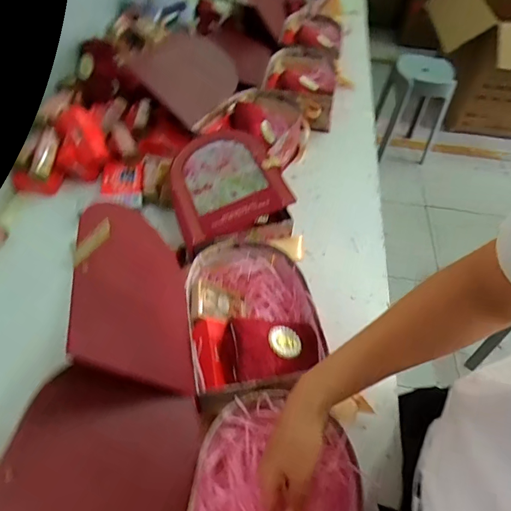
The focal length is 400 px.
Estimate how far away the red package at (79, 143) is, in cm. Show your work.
Opposite edges: (82, 106), (82, 181)
Physical size ≈ 14.1 cm
Size in pixels = 181 − 106 = 75 px
Depth = focal length × physical size ÷ size in pixels = 400 × 14.1 ÷ 75 = 75.2 cm
